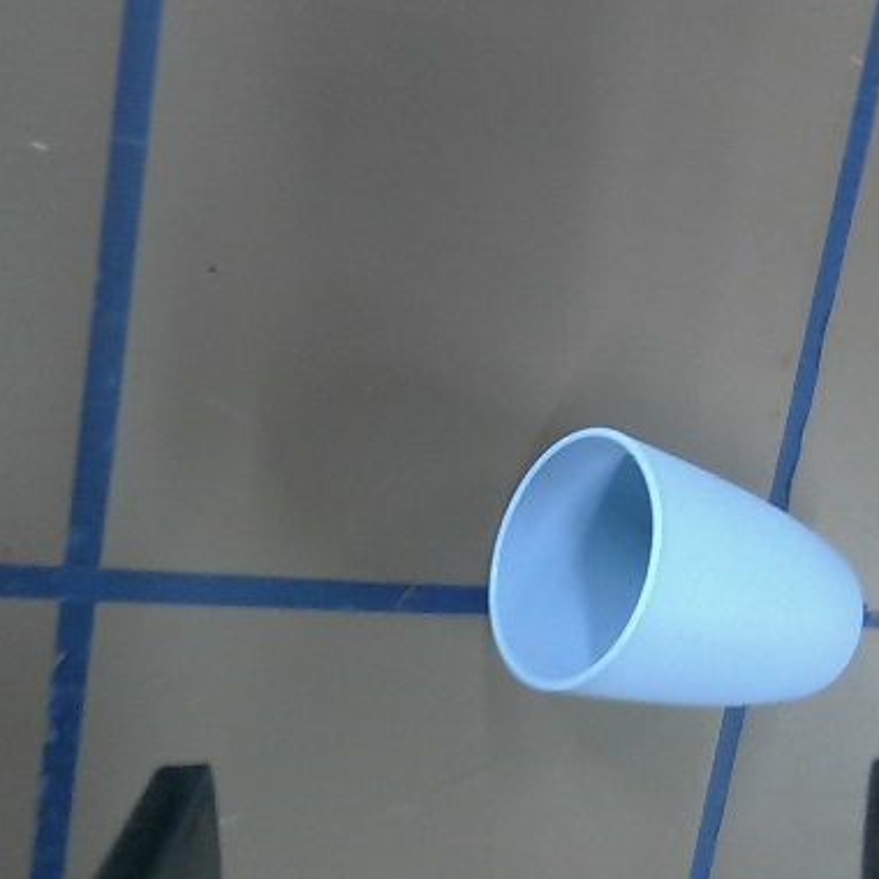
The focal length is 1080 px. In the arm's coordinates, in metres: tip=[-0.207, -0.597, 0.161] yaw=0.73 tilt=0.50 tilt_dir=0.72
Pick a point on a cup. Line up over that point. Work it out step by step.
Cup: at (651, 581)
Where the gripper would land: (208, 547)
Gap right in the picture ≈ 0.098 m
Gap up in the picture ≈ -0.004 m
Picture right, in the arm's axes = (cos(yaw), sin(yaw)) = (cos(0.73), sin(0.73)) = (0.745, 0.667)
Picture up, in the arm's axes = (-sin(yaw), cos(yaw)) = (-0.667, 0.745)
Move = gap right × picture right + gap up × picture up = 0.098 × (0.745, 0.667) + (-0.004) × (-0.667, 0.745) = (0.076, 0.062) m
Goal = tip + move = (-0.207, -0.597) + (0.076, 0.062) = (-0.131, -0.535) m
Distance to move = √(0.076² + 0.062²) = 0.098 m
Lined up before moving (within 0.02 m)? 0.098 ≥ 0.02, so no
